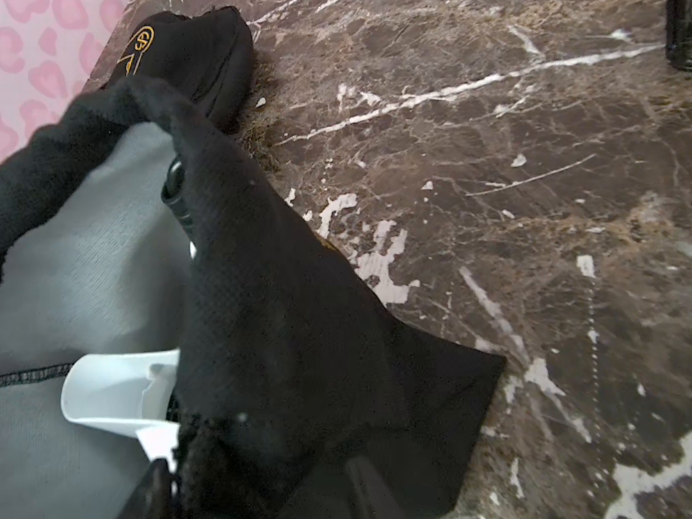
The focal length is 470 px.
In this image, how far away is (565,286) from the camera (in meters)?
0.264

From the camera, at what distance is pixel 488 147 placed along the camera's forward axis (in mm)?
309

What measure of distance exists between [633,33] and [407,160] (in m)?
0.140

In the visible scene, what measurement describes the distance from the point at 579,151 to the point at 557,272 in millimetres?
68

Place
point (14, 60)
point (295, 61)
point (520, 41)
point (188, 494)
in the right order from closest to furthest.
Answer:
1. point (188, 494)
2. point (520, 41)
3. point (295, 61)
4. point (14, 60)

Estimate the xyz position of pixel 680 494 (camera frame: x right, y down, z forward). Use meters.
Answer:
(0.126, 0.084, 0.221)

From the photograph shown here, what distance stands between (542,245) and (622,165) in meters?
0.055

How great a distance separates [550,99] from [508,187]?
0.059 m

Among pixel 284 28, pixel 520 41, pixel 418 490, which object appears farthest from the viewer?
pixel 284 28

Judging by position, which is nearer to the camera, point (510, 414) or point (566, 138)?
point (510, 414)

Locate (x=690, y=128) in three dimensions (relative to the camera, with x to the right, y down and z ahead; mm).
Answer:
(168, -63, 268)

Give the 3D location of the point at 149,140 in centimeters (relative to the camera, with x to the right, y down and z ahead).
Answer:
(-5.3, -2.9, 11.6)

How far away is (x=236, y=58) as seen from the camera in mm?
402

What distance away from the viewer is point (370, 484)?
3.51 inches

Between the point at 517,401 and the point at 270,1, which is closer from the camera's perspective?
the point at 517,401

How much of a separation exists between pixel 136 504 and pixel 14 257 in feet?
0.292

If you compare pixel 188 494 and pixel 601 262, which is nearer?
pixel 188 494

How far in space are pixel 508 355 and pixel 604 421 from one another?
0.146 ft

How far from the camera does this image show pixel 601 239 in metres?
0.265

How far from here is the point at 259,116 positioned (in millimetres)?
414

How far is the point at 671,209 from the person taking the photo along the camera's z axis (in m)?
0.258

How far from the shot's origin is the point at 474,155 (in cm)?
31.1

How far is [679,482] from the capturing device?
8.73 inches
